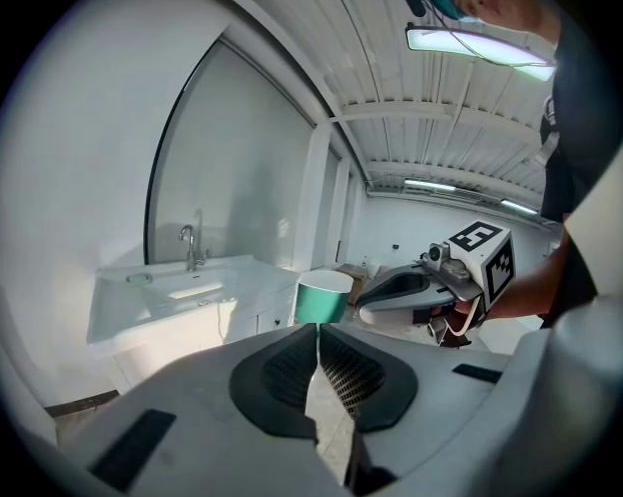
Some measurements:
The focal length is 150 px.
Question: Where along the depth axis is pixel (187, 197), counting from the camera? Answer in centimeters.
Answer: Around 76.1 cm.

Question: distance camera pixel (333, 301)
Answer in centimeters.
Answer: 112.5 cm, roughly.

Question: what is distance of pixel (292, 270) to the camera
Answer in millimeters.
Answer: About 1982 mm from the camera.

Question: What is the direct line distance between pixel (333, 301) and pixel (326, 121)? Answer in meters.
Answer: Straight line: 2.248 m.

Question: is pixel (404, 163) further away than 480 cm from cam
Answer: No.

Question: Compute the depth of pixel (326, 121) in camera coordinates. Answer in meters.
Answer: I'd say 1.722 m.

